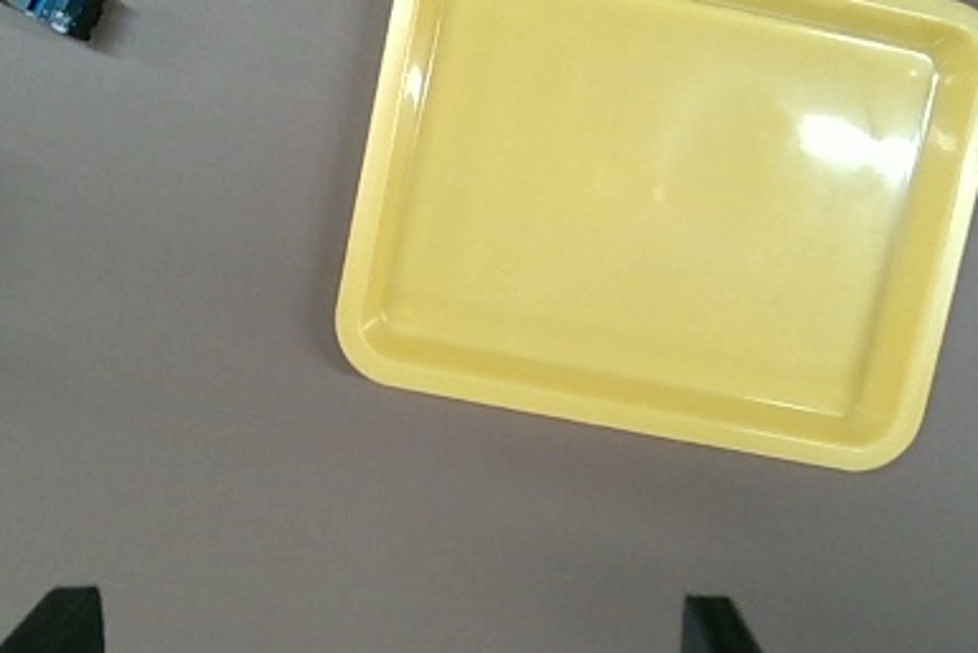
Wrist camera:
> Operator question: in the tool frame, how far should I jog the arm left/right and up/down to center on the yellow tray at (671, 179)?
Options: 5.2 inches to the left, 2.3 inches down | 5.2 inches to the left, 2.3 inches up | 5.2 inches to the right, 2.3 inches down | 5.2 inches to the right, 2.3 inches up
5.2 inches to the right, 2.3 inches up
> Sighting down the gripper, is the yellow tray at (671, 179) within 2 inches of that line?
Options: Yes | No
No
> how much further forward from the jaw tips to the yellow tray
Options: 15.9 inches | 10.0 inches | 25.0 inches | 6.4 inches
15.9 inches
